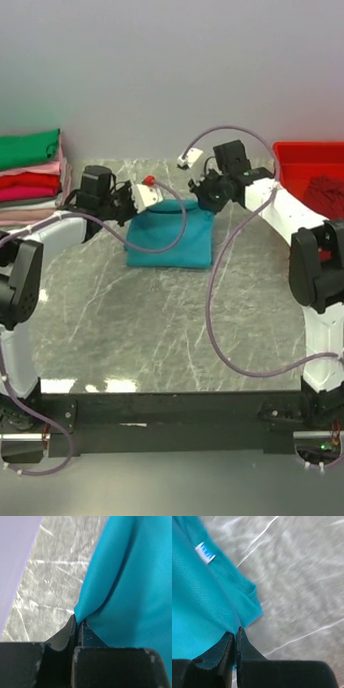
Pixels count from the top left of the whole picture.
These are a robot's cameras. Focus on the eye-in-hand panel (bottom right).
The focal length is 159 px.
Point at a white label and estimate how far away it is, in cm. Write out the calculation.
Position in the image: (205, 552)
Endpoints: (197, 545), (211, 560)
Size in the image = √((211 − 197)² + (560 − 545)²) = 21 px
Physical size ≈ 2.8 cm
Distance = focal length × physical size / size in the image = 159 × 2.8 / 21 = 21.2 cm
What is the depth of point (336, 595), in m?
0.250
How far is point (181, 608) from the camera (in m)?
0.202
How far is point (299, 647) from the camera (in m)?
0.254
